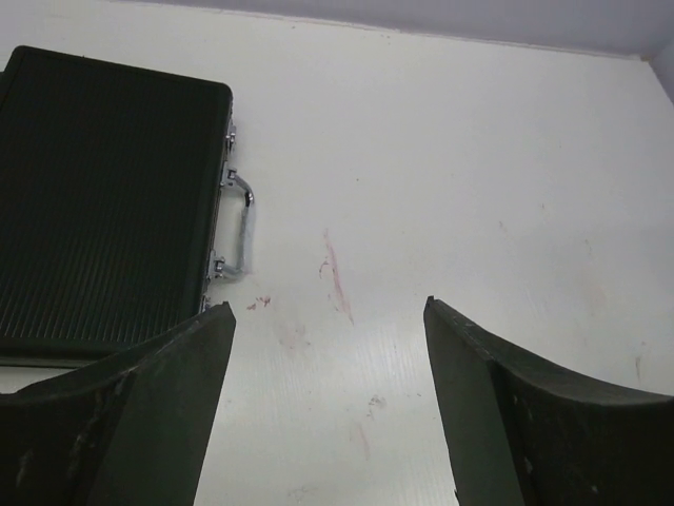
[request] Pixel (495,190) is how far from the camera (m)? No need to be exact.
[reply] approx. 0.56m
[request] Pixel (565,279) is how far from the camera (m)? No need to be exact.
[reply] approx. 0.53m
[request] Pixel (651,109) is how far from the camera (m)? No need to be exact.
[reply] approx. 0.74m
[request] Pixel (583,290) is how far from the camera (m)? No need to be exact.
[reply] approx. 0.53m
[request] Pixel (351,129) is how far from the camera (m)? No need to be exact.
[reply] approx. 0.54m
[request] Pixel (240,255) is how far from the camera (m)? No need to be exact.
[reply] approx. 0.42m
